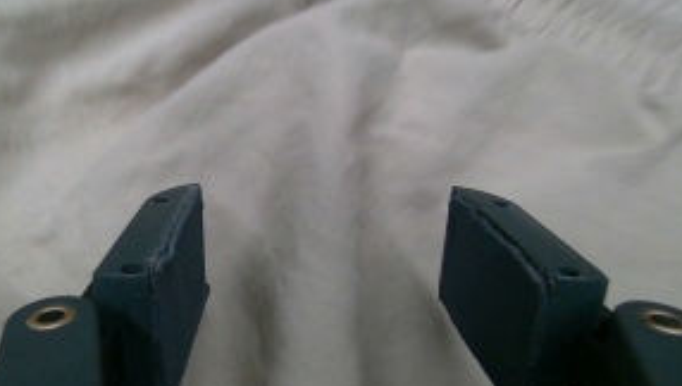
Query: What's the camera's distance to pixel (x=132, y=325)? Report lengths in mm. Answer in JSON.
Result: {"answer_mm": 70}
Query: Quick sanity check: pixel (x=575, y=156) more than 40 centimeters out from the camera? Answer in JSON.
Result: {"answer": false}
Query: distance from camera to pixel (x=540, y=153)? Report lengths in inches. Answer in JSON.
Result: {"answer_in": 6}
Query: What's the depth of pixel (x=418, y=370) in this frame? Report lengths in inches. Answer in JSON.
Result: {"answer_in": 4}
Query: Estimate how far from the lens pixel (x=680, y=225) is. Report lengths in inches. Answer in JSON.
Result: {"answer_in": 6}
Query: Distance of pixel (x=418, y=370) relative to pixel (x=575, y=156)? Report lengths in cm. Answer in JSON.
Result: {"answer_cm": 8}
